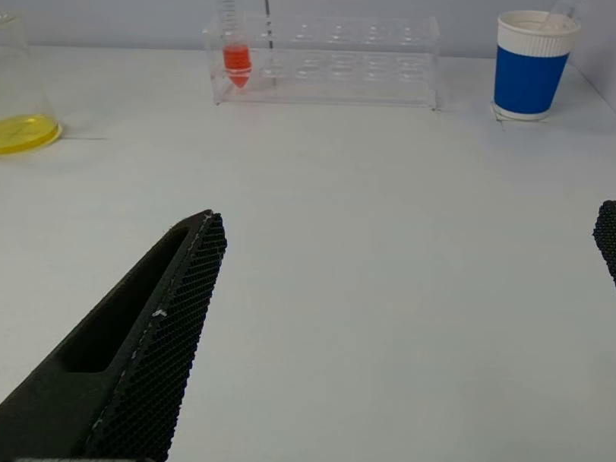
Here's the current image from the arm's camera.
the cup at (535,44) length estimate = 11 centimeters
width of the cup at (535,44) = 6 centimeters
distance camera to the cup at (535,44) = 45 centimeters
